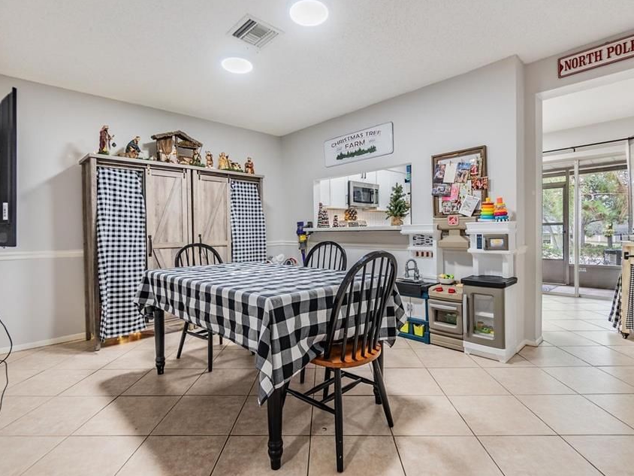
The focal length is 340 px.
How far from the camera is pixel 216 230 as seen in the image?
14.0 ft

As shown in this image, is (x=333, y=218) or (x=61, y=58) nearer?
(x=61, y=58)

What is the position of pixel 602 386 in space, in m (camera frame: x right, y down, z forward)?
(1.98, 1.03, 2.33)

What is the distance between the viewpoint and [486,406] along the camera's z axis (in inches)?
82.2

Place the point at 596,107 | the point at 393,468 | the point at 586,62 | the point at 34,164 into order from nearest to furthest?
the point at 393,468 < the point at 586,62 < the point at 34,164 < the point at 596,107

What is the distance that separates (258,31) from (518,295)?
313 cm

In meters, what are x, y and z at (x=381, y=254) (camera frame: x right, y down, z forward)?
(0.31, 0.08, 1.62)

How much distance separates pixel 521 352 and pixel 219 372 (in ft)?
8.62

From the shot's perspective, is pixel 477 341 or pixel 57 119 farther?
pixel 57 119

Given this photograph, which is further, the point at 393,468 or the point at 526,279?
the point at 526,279

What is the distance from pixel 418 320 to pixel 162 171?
317cm

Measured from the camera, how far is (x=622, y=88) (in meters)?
3.78

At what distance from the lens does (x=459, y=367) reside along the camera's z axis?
2714 mm

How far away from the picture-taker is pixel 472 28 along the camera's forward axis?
2.60 metres

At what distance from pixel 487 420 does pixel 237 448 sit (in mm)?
1394

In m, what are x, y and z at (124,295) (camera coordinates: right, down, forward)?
(-1.93, 0.58, 3.45)

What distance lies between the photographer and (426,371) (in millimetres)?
2644

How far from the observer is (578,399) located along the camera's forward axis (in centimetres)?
214

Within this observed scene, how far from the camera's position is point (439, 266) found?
3543 millimetres

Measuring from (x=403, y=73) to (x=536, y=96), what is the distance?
48.7 inches

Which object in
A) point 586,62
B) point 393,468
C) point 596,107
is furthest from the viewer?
point 596,107

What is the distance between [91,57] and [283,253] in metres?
3.34

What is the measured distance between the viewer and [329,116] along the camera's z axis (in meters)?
4.59
